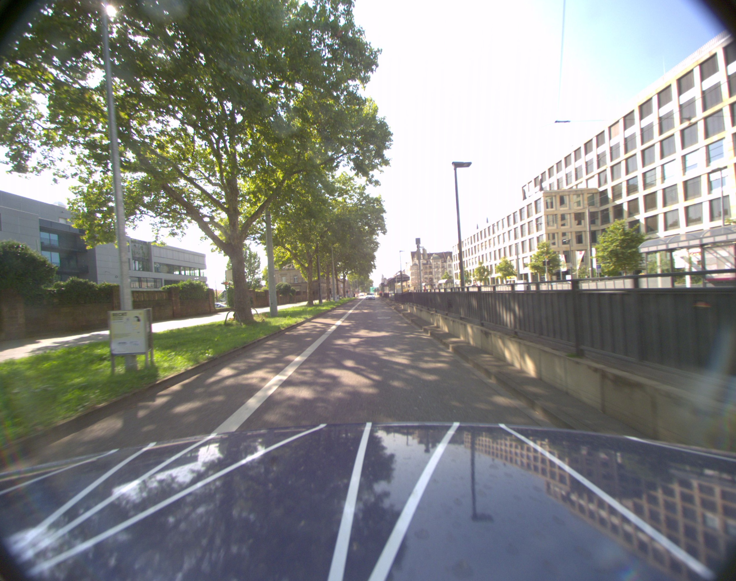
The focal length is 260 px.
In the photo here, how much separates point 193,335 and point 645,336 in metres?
12.9

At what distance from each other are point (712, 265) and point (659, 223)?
41.0 metres

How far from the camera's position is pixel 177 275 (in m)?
67.1

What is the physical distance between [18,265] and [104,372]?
1163cm

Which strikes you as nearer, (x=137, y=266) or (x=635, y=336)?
(x=635, y=336)

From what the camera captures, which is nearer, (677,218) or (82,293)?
(82,293)

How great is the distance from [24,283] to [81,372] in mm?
11381

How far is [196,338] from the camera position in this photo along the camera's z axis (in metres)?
9.73

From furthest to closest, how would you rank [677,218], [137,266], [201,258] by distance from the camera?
1. [201,258]
2. [137,266]
3. [677,218]

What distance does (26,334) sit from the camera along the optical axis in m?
11.7

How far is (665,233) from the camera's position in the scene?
1581 inches

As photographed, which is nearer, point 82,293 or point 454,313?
point 454,313

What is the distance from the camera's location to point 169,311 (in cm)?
2012

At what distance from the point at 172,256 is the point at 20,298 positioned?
65.0 meters

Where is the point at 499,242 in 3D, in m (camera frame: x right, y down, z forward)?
(35.53, -13.89, 70.60)

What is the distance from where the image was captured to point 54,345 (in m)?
10.3

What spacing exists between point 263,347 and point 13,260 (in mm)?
12821

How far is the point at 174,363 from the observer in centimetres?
596

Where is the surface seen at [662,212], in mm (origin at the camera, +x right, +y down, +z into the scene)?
(45758, -12677, 40344)

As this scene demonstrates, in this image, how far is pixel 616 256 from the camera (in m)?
28.9

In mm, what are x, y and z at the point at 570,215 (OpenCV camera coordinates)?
(40268, -15538, 51714)

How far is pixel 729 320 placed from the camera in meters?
1.79

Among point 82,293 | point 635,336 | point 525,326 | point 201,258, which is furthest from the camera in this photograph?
point 201,258
